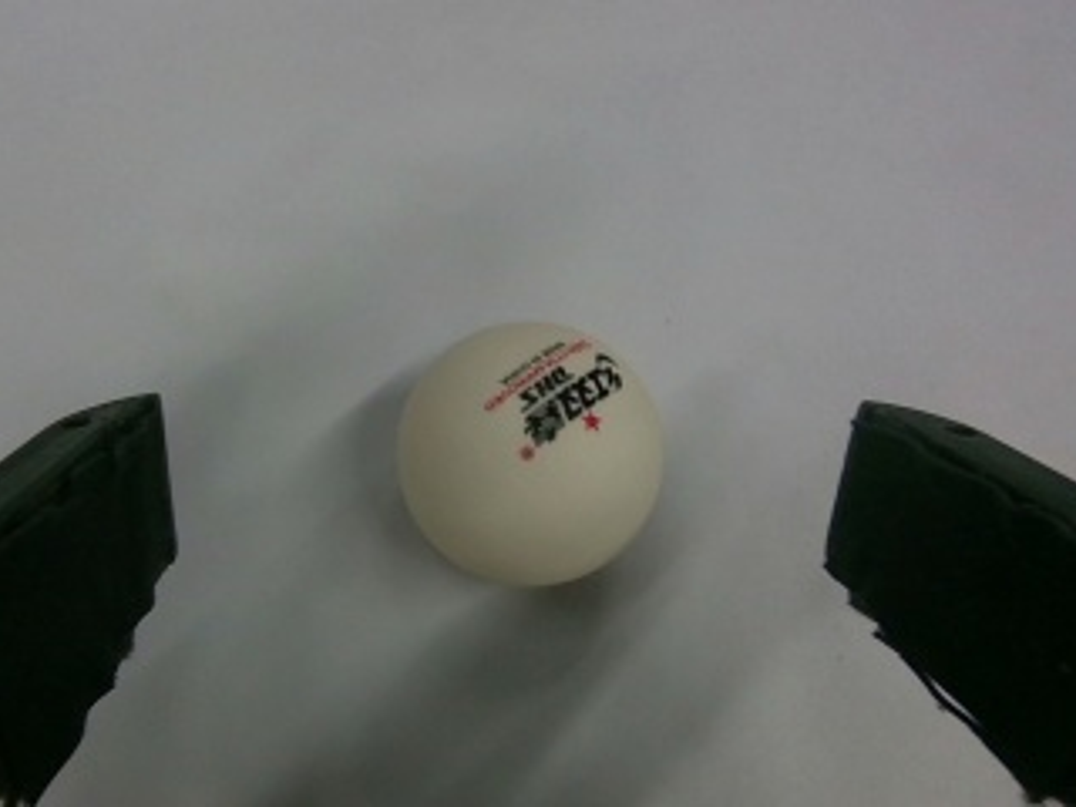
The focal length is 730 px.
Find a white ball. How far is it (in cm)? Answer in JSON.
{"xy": [529, 428], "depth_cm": 9.3}
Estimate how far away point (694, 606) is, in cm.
12.5
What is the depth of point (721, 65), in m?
0.17
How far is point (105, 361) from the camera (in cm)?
13.5
